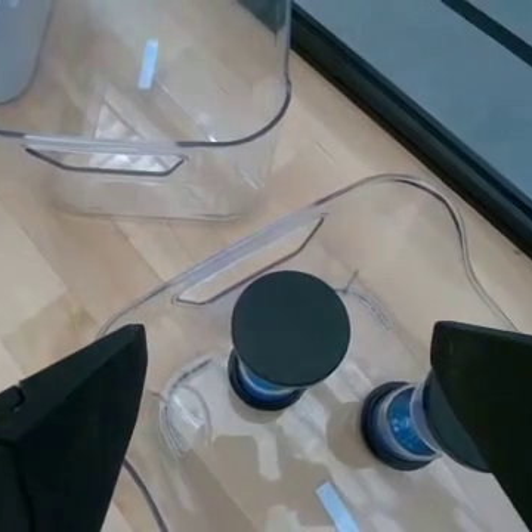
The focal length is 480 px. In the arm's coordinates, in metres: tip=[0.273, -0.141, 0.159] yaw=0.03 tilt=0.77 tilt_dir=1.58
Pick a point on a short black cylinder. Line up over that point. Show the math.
Short black cylinder: at (290, 325)
Where the gripper would land: (261, 423)
Gap right in the picture ≈ 0.007 m
Gap up in the picture ≈ 0.027 m
Picture right, in the arm's axes = (cos(yaw), sin(yaw)) = (cos(0.03), sin(0.03)) = (1.000, 0.030)
Picture up, in the arm's axes = (-sin(yaw), cos(yaw)) = (-0.030, 1.000)
Move = gap right × picture right + gap up × picture up = 0.007 × (1.000, 0.030) + 0.027 × (-0.030, 1.000) = (0.006, 0.027) m
New position = tip + move = (0.273, -0.141) + (0.006, 0.027) = (0.279, -0.114) m
Length of the move = √(0.006² + 0.027²) = 0.028 m
Lined up before the move (within 0.02 m)? 0.028 ≥ 0.02, so no
